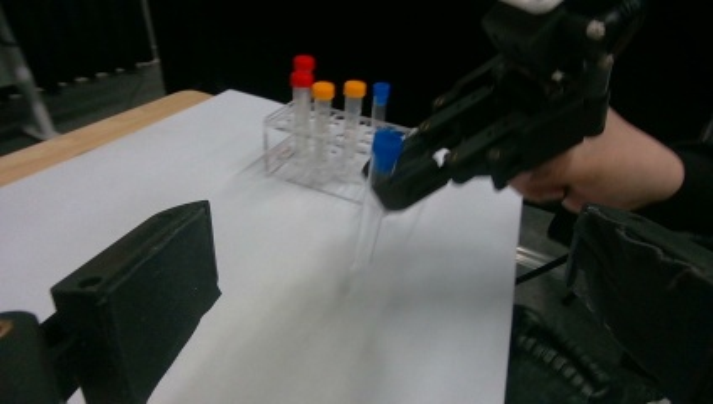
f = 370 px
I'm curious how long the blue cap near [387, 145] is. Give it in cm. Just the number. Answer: 2.4
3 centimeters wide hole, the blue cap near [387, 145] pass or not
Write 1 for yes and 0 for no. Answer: 1
